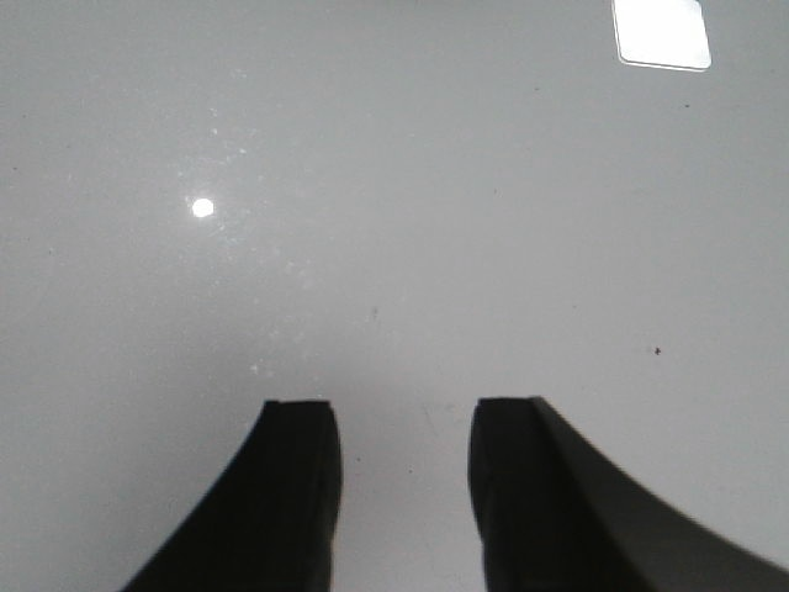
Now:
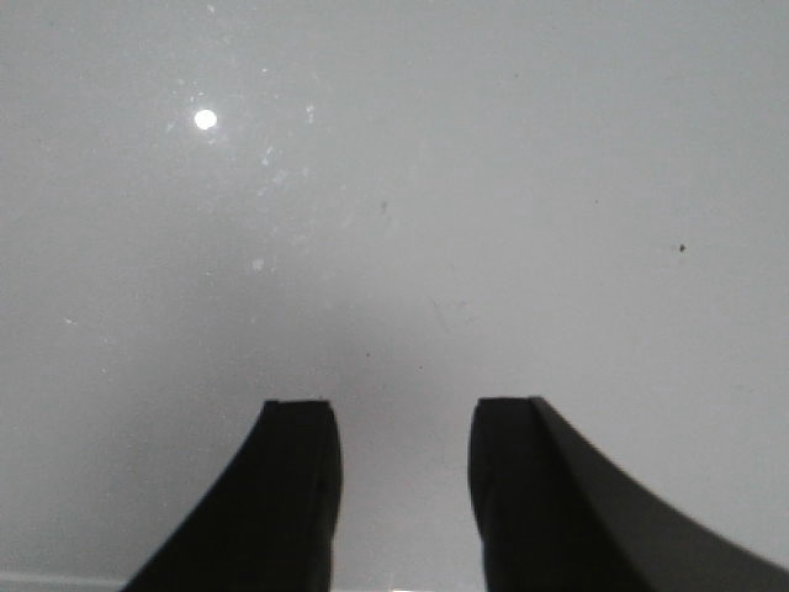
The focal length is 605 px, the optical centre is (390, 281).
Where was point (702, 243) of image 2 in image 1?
[676, 346]
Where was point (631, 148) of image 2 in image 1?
[605, 256]
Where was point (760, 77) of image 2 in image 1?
[720, 190]
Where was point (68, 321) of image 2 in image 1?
[67, 428]
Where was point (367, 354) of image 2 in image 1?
[358, 458]
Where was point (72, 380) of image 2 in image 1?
[67, 488]
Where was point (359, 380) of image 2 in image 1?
[349, 485]
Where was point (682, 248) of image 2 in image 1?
[657, 351]
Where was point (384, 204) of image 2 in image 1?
[374, 310]
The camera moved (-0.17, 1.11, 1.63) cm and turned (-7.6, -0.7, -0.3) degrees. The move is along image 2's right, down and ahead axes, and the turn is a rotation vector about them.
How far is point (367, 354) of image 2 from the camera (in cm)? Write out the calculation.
Match in image 1: (358, 458)
Lens distortion: small
Without the rotation = (358, 458) rotated by (7.6, 0.7, 0.3) degrees = (366, 373)
Parallax in y = 373 - 354 = 19 px
Pixels from centre = 373 - 281 = 92 px
Depth = (focal length · move down - pixels from centre · move ahead) / parallax = (605 · 1.11 - 92 · 1.63) / 19 = (671.55 - 149.96) / 19 = 521.59 / 19 = 27.5 cm
